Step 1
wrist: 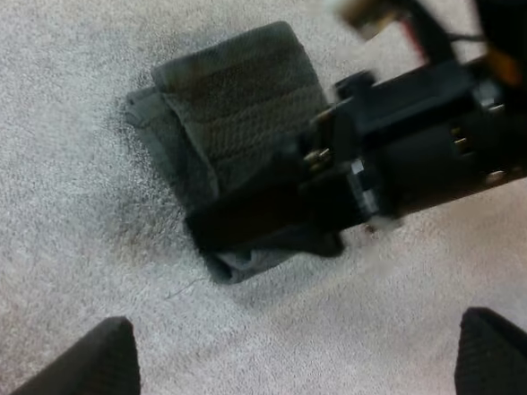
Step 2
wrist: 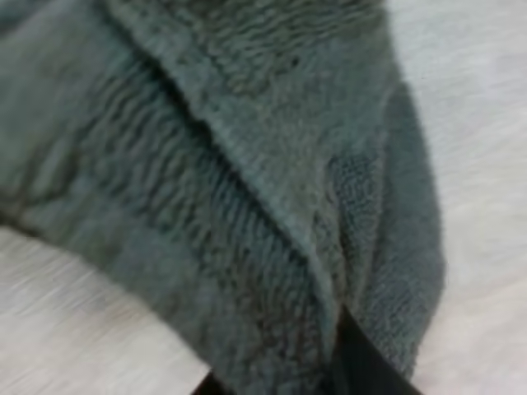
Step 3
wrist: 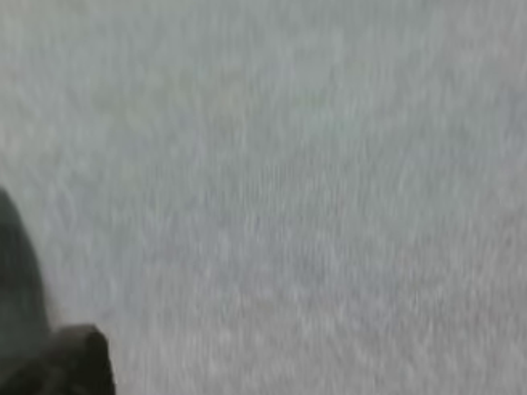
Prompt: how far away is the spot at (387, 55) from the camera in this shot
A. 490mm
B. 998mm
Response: A. 490mm

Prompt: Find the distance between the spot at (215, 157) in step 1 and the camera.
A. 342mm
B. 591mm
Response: A. 342mm

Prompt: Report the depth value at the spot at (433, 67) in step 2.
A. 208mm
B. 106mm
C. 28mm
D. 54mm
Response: A. 208mm

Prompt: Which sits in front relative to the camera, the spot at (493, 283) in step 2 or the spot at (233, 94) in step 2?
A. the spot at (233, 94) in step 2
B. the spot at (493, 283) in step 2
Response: A. the spot at (233, 94) in step 2

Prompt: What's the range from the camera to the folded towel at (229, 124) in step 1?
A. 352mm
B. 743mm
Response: A. 352mm

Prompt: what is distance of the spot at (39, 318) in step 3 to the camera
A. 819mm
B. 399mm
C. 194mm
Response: B. 399mm

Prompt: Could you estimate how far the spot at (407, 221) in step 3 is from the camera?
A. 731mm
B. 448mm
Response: B. 448mm

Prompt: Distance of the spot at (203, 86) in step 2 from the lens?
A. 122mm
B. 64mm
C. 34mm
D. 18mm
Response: A. 122mm

